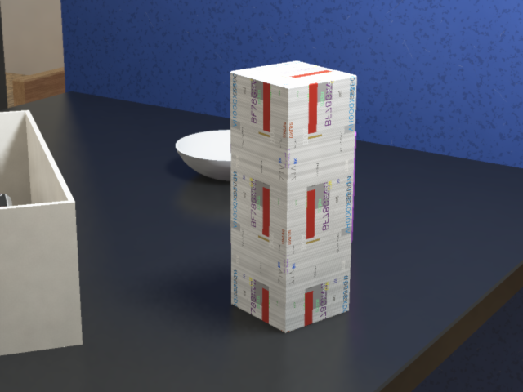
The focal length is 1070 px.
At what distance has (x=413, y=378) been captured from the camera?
0.843 m

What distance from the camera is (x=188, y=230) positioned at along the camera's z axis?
3.619 ft

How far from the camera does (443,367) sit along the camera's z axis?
1.455 meters

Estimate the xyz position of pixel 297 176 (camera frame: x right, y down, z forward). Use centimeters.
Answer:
(2.8, -1.5, 84.0)

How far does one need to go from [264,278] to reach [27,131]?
1.107ft

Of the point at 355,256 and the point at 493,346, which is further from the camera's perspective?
the point at 493,346

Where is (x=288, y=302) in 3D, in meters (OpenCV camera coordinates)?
(0.021, 0.086, 0.869)

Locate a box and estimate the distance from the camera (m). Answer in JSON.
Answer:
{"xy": [292, 192], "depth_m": 0.841}

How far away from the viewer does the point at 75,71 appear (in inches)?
66.23

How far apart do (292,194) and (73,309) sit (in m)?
0.194

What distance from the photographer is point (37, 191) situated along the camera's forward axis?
41.15 inches

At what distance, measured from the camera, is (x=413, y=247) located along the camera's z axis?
41.74 inches

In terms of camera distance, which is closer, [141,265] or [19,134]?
[141,265]

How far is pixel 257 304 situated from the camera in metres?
0.900

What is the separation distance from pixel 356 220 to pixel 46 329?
40.4 cm

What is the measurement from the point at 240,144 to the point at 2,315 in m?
0.231

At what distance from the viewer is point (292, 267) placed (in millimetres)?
862
